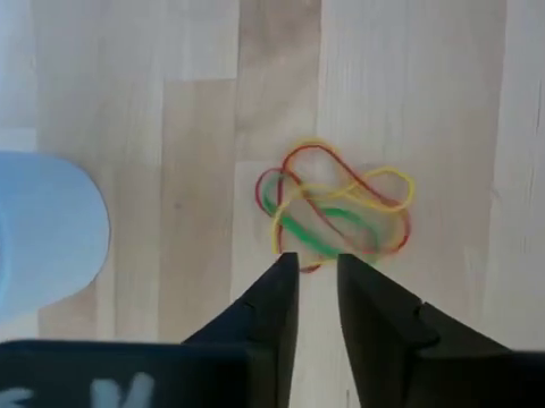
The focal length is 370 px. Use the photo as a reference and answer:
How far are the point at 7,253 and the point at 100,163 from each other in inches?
3.30

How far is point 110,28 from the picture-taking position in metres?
0.232

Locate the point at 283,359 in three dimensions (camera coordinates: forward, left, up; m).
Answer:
(0.060, -0.002, -0.026)

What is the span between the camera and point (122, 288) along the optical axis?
0.240m

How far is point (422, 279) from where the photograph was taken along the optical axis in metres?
0.197

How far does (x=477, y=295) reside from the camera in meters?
0.191

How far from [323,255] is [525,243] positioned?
0.340 ft

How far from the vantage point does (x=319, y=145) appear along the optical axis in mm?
206

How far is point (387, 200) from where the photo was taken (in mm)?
200

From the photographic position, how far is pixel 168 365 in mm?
35

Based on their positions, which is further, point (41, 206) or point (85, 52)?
point (85, 52)

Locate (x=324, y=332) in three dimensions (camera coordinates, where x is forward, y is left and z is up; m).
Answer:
(0.211, -0.030, -0.074)

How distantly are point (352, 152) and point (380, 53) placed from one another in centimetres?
5.4

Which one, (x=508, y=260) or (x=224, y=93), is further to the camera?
(x=224, y=93)

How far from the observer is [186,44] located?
221 mm

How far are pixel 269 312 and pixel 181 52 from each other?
7.77 inches

